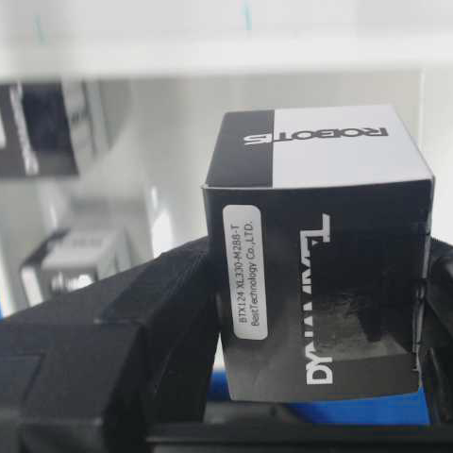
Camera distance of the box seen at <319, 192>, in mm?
Roughly 124 mm.
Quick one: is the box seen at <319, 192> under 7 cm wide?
Yes
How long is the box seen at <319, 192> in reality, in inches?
Probably 3.0 in.
